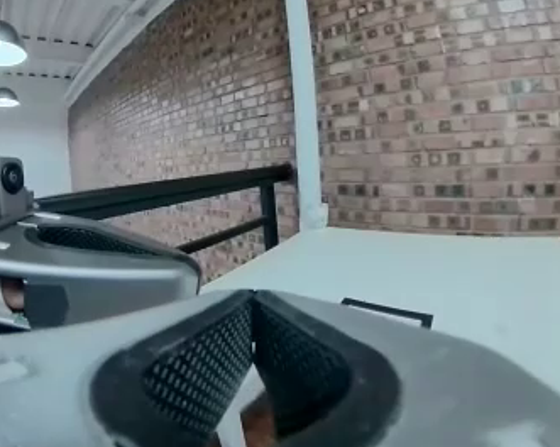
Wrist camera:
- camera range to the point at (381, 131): 961 mm
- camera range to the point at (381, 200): 1043 mm
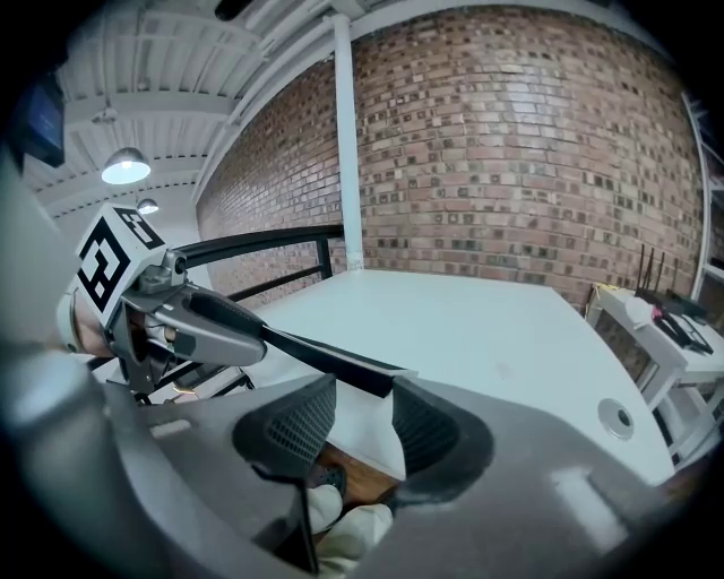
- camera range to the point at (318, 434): 88 mm
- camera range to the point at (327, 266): 993 mm
